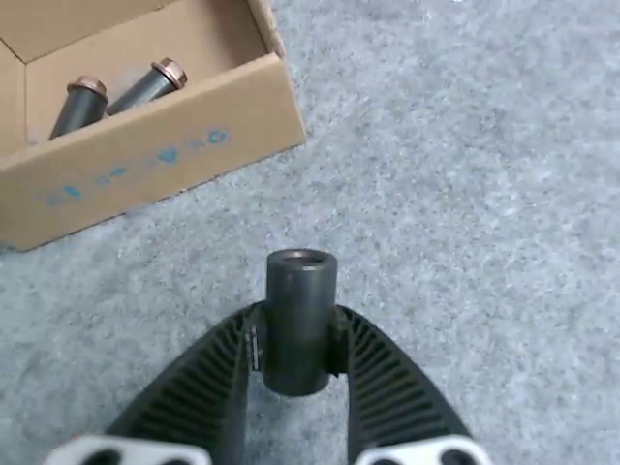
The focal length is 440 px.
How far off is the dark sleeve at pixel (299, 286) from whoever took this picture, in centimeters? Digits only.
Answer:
11.8
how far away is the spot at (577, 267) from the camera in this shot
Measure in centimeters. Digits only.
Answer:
16.1
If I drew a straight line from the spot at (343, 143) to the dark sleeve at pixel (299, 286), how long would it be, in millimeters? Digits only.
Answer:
105
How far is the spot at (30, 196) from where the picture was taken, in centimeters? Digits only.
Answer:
18.4
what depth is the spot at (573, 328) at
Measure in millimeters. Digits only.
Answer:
153
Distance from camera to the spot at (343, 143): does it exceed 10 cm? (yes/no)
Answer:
yes
